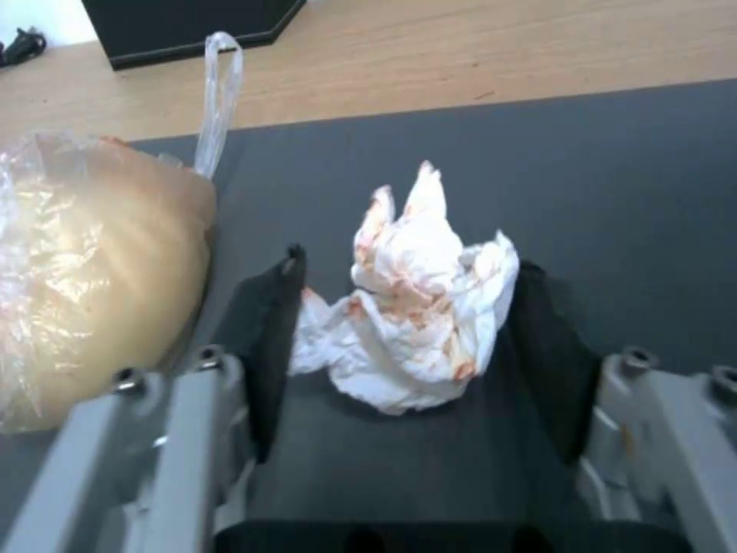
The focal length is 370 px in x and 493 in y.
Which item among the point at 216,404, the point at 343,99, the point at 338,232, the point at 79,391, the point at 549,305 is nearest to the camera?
the point at 216,404

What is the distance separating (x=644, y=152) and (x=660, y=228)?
4.3 cm

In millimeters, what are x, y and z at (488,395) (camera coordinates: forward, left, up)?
(114, -36, -28)

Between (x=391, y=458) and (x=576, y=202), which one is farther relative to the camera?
(x=576, y=202)

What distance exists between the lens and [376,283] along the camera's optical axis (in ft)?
0.369

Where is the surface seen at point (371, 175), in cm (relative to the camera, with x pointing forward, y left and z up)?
(19.6, -0.1, 3.9)

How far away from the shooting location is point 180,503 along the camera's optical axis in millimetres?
54

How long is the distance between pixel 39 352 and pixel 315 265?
9.5 centimetres

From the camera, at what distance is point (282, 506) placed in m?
0.105

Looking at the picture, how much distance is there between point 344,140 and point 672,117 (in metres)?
0.169

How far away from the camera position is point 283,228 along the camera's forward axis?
0.181m

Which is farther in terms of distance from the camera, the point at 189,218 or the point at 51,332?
the point at 189,218

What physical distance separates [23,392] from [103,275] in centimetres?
3.7

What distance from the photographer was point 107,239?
0.122 meters

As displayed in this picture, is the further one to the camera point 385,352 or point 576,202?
point 576,202

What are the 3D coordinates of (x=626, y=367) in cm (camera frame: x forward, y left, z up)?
(7.7, -5.3, -1.4)

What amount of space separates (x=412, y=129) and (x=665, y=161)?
12.2 cm

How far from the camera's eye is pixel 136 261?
126 mm

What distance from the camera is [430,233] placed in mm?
116

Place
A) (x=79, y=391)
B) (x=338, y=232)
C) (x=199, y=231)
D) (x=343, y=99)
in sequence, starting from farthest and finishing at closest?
(x=343, y=99), (x=338, y=232), (x=199, y=231), (x=79, y=391)

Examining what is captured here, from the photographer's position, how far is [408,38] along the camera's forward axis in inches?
12.46

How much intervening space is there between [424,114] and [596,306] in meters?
0.137

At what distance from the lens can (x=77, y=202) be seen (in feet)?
0.393
